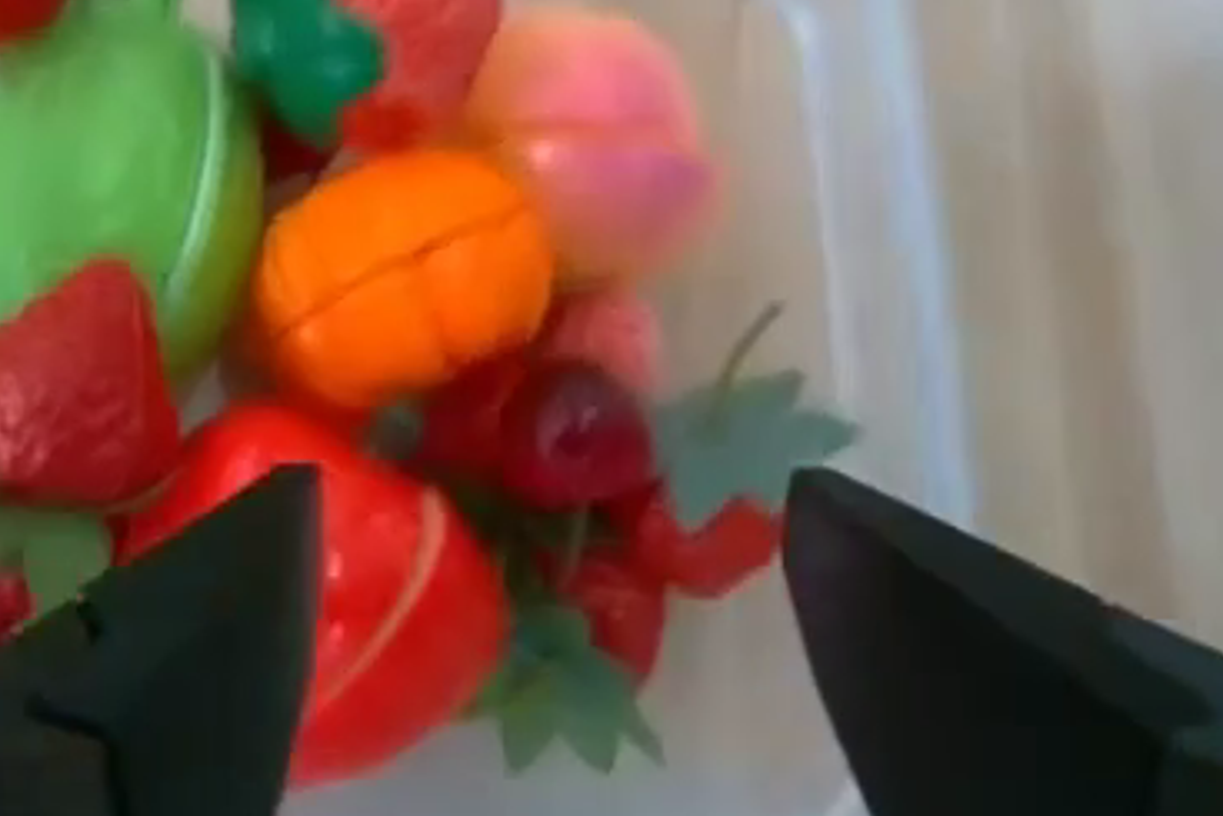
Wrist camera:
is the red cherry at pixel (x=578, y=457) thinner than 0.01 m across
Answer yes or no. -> No.
